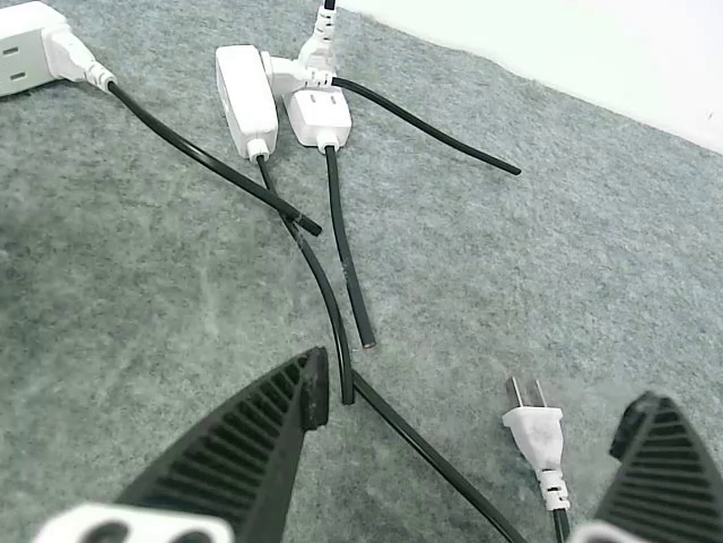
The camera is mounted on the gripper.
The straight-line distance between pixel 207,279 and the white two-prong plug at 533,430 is 14.0 centimeters.
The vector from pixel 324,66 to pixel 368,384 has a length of 16.4 centimeters.
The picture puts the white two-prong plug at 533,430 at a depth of 19.3 centimeters.
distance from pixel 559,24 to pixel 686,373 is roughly 25.5 centimeters
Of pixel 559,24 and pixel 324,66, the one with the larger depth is pixel 559,24.
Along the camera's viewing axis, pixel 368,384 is 19.7 centimeters out.
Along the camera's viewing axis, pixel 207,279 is 20.5 centimeters out.
